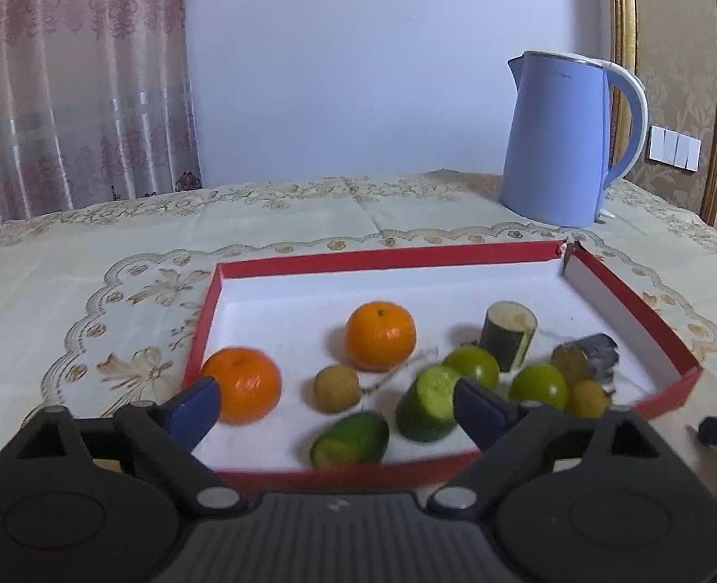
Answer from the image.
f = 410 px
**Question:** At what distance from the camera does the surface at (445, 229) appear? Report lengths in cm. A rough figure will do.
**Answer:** 46 cm

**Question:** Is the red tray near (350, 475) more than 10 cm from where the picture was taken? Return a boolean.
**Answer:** true

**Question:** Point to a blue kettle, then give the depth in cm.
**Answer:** (561, 140), 45 cm

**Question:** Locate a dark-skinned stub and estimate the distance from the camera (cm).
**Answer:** (508, 334), 23 cm

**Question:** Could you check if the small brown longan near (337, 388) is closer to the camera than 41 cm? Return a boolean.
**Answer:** true

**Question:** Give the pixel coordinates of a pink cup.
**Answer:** not in frame

